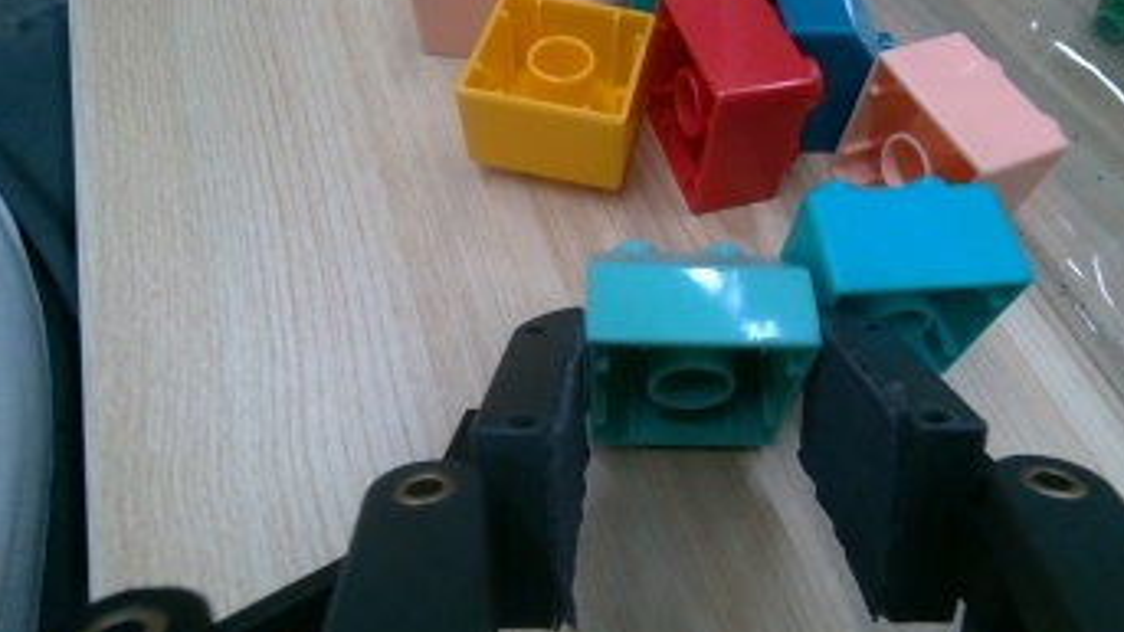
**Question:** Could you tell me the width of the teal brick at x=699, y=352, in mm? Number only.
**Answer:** 27

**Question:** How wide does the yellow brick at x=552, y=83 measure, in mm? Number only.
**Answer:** 33

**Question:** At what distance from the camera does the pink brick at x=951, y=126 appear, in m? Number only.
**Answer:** 0.121

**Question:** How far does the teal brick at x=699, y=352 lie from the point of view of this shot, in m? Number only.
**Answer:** 0.089

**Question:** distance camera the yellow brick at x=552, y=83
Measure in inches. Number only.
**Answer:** 5.3

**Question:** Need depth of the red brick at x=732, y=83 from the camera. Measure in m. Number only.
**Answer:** 0.123

